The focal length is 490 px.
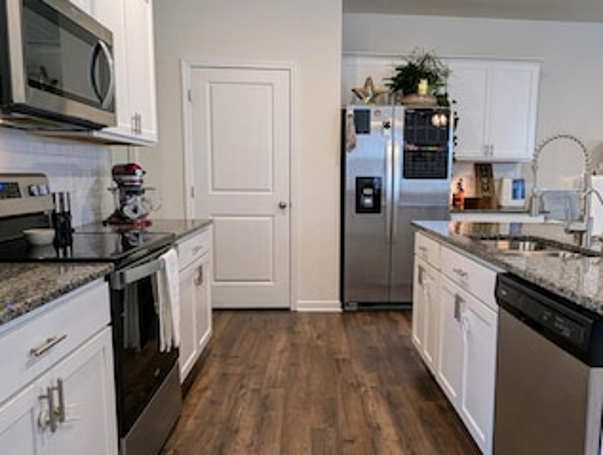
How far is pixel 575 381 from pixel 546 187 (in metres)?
4.35

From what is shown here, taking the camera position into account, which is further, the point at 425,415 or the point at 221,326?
the point at 221,326

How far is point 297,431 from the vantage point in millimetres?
2300

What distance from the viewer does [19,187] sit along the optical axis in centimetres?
215

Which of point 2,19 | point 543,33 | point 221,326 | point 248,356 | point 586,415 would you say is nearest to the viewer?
point 586,415

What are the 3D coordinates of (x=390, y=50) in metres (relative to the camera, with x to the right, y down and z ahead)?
(0.91, -1.74, 4.86)

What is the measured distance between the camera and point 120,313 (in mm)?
1751

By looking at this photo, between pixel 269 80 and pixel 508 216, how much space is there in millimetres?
2466

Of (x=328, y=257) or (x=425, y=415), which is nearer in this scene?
(x=425, y=415)

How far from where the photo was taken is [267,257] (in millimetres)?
4332

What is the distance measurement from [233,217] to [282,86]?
119 centimetres

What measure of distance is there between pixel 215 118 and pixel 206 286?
168 centimetres

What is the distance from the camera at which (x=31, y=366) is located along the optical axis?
124cm

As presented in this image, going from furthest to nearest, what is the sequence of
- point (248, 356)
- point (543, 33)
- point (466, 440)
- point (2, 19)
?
1. point (543, 33)
2. point (248, 356)
3. point (466, 440)
4. point (2, 19)

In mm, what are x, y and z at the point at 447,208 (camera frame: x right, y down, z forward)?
(1301, -161, 4207)

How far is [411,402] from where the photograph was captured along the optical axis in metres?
2.56

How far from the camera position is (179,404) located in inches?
94.7

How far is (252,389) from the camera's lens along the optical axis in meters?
2.78

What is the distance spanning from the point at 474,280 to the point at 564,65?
13.2 feet

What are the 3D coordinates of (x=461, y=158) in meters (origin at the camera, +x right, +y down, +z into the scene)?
(1.57, -0.66, 4.68)

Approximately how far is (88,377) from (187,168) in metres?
2.89

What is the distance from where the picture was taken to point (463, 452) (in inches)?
81.9

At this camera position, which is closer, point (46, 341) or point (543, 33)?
point (46, 341)
